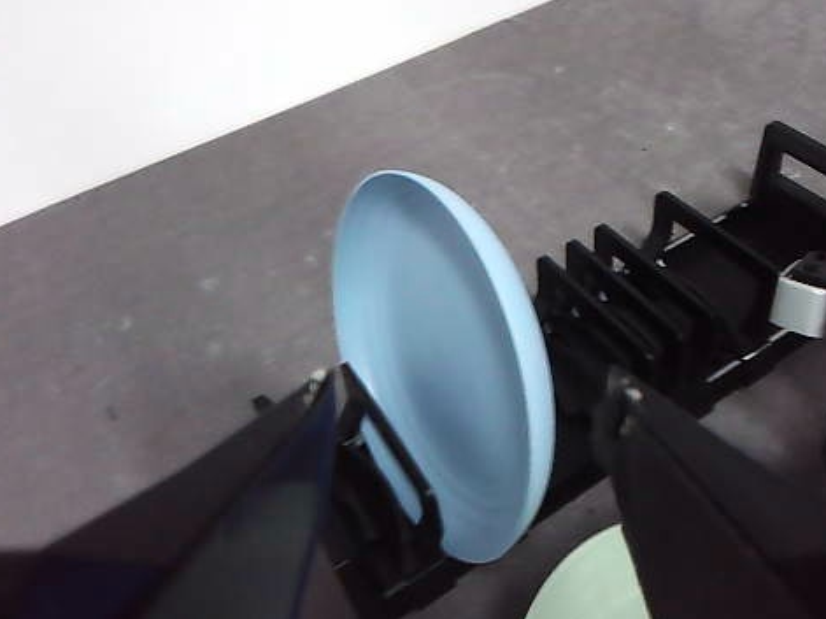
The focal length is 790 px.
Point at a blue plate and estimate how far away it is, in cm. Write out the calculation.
Pixel: (441, 335)
Edges: (361, 184), (535, 513)
Size in pixels = sqrt((535 - 361)^2 + (513 - 184)^2) = 372 px
Actual size: about 19.4 cm
Distance from the camera = focal length * actual size / size in pixels = 790 * 19.4 / 372 = 41.2 cm
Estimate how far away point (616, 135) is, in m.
0.711
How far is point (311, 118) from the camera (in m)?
0.812
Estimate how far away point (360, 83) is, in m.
0.851
